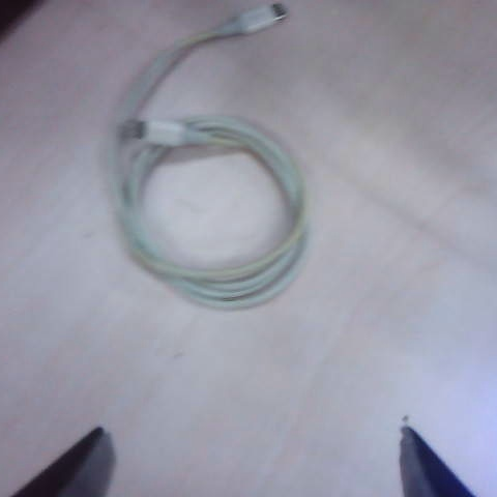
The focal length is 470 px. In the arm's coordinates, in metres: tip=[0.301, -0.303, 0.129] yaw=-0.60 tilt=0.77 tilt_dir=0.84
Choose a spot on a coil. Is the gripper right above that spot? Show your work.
Coil: at (222, 295)
Spot straight below the gripper: (242, 405)
Gap right in the picture ~ -0.011 m
Gap up in the picture ~ 0.044 m
Picture right, in the arm's axes = (cos(yaw), sin(yaw)) = (cos(-0.60), sin(-0.60)) = (0.825, -0.565)
Picture up, in the arm's axes = (-sin(yaw), cos(yaw)) = (0.565, 0.825)
Move = gap right * picture right + gap up * picture up = -0.011 * (0.825, -0.565) + 0.044 * (0.565, 0.825) = (0.016, 0.043) m
Goal = tip + move = (0.301, -0.303) + (0.016, 0.043) = (0.317, -0.260) m
Length of the move = sqrt(0.016**2 + 0.043**2) = 0.046 m
Lined up (within 0.02 m)? 0.046 >= 0.02, so no
